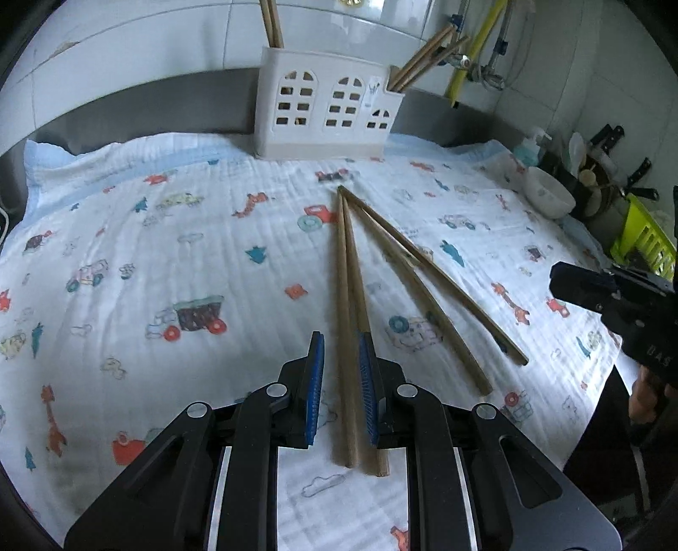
- What's the z-distance of pixel (x=404, y=62) from the camera (mm)? Reply in plain English.
- It's 350 millimeters away.
- Depth difference? pixel (x=469, y=287) vs. pixel (x=287, y=316). Report lengths in mm. Reply in plain English.
- Around 49 millimeters, I think.
- What's the distance from my viewpoint to the white holder located at (x=326, y=106) (mm)? Reply in plain English.
- Roughly 263 millimeters.
- Compute the depth of pixel (x=154, y=181) in camera coordinates. Report lengths in mm. Reply in plain English.
- 229 millimeters from the camera.
